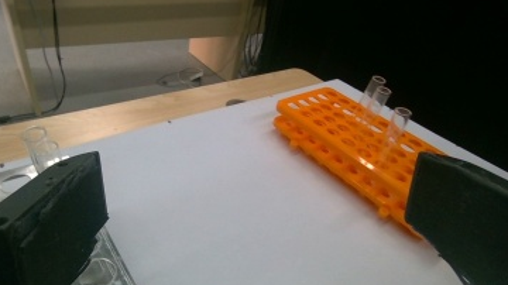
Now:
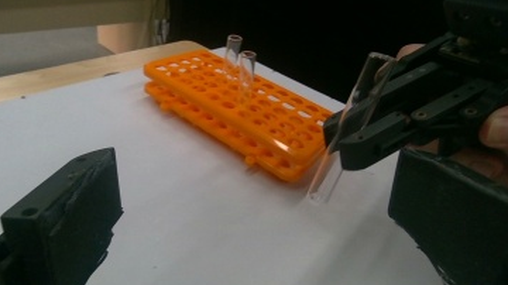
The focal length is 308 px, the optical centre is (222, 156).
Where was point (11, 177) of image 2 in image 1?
[171, 200]
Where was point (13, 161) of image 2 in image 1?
[170, 185]
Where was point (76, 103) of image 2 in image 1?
[212, 131]
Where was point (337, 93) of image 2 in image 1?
[441, 128]
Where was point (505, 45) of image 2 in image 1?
out of view
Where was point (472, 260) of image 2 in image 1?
on the gripper
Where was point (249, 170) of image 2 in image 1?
[379, 220]
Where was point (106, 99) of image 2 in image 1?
[237, 129]
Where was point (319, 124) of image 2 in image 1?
hidden
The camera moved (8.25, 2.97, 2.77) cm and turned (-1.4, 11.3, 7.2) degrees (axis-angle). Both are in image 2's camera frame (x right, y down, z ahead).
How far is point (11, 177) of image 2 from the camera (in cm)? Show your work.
Match in image 1: (171, 200)
Lens distortion: small
With the camera's turn undone = (171, 200) rotated by (1.4, -11.3, -7.2) degrees = (112, 205)
Disparity in x = 112 - 11 = 101 px
Pixels from centre = 112 - 222 = -110 px
Depth = (focal length × move right - pixels from centre × move ahead) / disparity = (308 × 8.25 - (-110) × 2.77) / 101 = (2541 - (-304.7)) / 101 = 2845.7 / 101 = 28.2 cm
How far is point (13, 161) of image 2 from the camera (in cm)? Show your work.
Match in image 1: (170, 185)
Lens distortion: small
With the camera's turn undone = (170, 185) rotated by (1.4, -11.3, -7.2) degrees = (109, 189)
Disparity in x = 109 - 13 = 96 px
Pixels from centre = 109 - 222 = -113 px
Depth = (focal length × move right - pixels from centre × move ahead) / disparity = (308 × 8.25 - (-113) × 2.77) / 96 = (2541 - (-313.01)) / 96 = 2854.01 / 96 = 29.7 cm
